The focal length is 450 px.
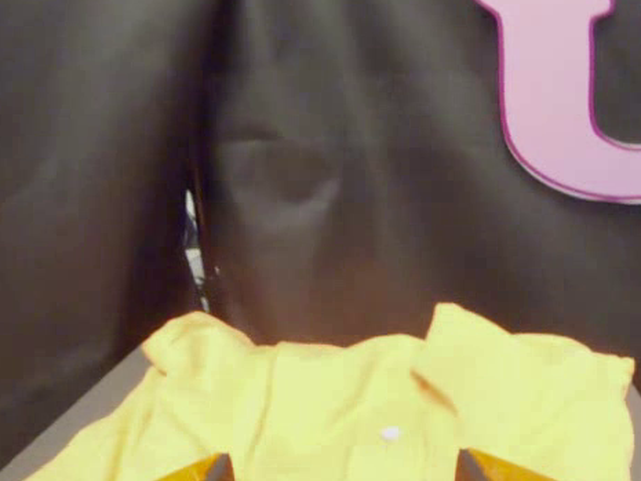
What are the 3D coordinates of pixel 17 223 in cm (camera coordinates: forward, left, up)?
(30.6, 24.5, 2.1)

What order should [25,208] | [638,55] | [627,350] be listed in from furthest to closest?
[627,350] > [638,55] > [25,208]

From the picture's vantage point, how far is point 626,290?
1.469 ft

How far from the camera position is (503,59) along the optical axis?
1.328ft

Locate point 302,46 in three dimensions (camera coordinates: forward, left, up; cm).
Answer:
(42.3, 2.1, 22.9)

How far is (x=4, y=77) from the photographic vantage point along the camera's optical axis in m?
0.28

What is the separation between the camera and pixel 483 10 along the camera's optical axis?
389mm

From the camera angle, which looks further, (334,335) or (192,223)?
(334,335)

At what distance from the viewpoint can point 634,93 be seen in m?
0.37

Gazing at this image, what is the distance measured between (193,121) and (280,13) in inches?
6.17

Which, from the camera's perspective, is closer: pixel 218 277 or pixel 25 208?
pixel 25 208

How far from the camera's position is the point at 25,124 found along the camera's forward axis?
11.70 inches

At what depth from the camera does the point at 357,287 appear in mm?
520

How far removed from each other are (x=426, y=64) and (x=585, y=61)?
0.557 feet

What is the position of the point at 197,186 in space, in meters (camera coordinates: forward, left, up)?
(0.469, 0.131, 0.067)

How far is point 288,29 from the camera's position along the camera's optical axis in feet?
1.36

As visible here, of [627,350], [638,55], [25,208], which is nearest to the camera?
[25,208]

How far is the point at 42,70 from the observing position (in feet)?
0.97

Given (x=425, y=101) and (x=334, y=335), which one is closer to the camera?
(x=425, y=101)

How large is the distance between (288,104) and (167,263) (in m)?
0.22

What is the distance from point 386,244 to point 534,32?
31.8cm

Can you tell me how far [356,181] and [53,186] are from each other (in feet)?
0.99

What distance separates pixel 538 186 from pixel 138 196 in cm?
40.2
